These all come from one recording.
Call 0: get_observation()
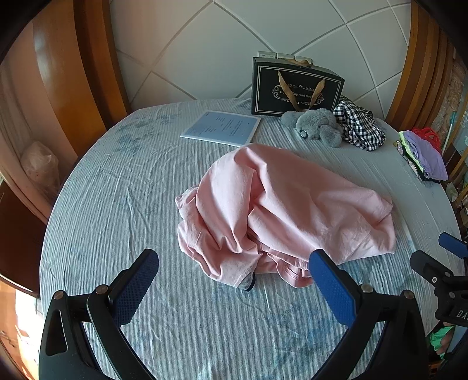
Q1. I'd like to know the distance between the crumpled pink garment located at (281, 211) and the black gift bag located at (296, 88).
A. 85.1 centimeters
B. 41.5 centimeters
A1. B

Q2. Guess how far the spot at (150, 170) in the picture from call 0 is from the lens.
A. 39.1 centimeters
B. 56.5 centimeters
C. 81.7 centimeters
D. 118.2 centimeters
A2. A

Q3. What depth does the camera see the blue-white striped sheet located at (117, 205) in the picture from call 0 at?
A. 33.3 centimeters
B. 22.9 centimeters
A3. A

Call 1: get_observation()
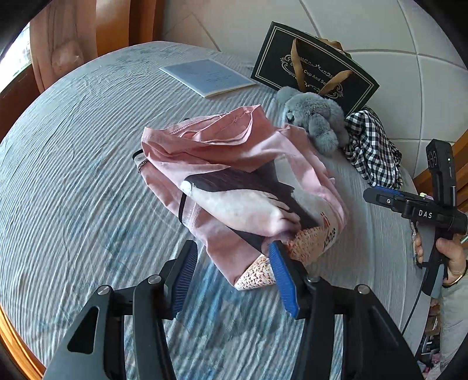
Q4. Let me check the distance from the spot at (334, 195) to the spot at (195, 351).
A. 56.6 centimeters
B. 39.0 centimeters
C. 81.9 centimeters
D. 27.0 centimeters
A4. D

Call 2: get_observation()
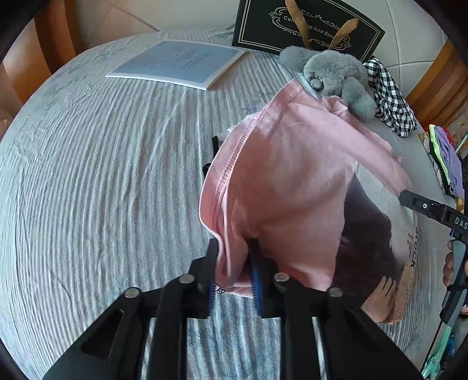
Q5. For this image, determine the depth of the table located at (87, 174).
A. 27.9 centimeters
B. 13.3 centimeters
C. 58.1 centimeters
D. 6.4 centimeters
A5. B

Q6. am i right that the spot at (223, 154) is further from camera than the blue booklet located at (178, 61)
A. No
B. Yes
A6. A

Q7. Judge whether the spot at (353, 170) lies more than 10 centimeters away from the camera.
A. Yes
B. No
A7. A

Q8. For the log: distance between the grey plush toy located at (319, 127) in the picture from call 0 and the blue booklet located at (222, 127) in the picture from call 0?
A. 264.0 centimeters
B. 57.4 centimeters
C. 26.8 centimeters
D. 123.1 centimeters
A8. C

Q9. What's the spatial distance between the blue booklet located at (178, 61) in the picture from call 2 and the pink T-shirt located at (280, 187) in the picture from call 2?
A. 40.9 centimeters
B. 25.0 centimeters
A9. B

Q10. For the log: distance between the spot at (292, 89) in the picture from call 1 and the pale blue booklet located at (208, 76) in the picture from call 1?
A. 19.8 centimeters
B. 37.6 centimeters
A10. A

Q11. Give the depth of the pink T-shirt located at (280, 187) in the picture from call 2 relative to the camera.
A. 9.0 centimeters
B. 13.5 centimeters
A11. B

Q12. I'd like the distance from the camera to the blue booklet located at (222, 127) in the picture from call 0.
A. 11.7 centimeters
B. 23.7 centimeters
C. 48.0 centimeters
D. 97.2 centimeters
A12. C

